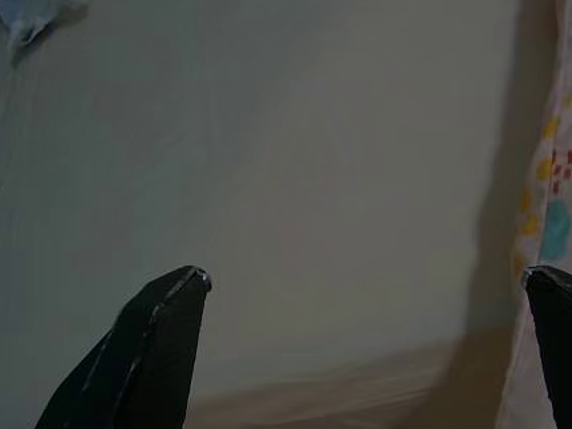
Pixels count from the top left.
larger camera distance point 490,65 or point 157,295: point 490,65
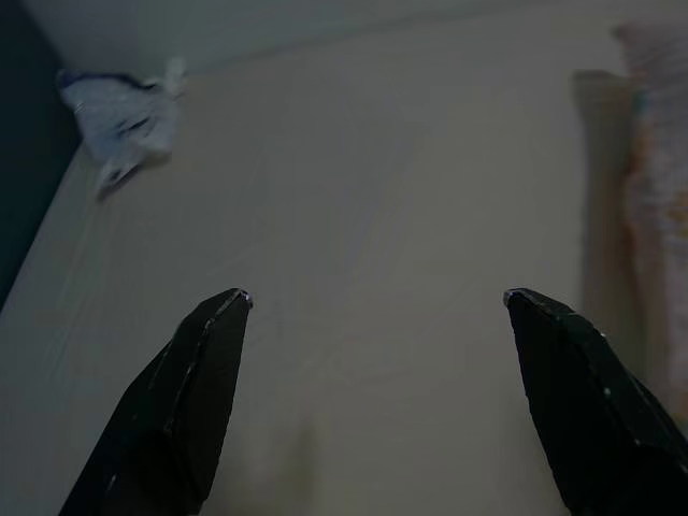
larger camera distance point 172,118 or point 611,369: point 172,118
